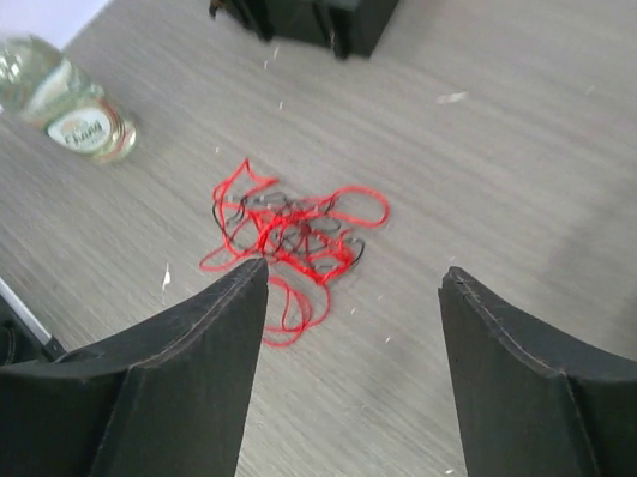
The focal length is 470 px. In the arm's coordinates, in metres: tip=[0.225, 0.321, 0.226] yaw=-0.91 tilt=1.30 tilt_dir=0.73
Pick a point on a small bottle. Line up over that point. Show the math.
Small bottle: pixel (26, 74)
Where the gripper would land: (420, 360)
Offset right in the picture ~ -0.281 m
Offset up in the picture ~ 0.202 m
Picture right, in the arm's axes = (cos(yaw), sin(yaw)) = (cos(-0.91), sin(-0.91)) = (0.614, -0.790)
Picture up, in the arm's axes = (-sin(yaw), cos(yaw)) = (0.790, 0.614)
Move = offset right * picture right + offset up * picture up = -0.281 * (0.614, -0.790) + 0.202 * (0.790, 0.614) = (-0.013, 0.346) m
Target = tip + move = (0.225, 0.321) + (-0.013, 0.346) = (0.212, 0.667) m
Distance to move = sqrt((-0.013)**2 + 0.346**2) = 0.346 m
Lined up before moving (within 0.02 m)? 0.346 >= 0.02, so no
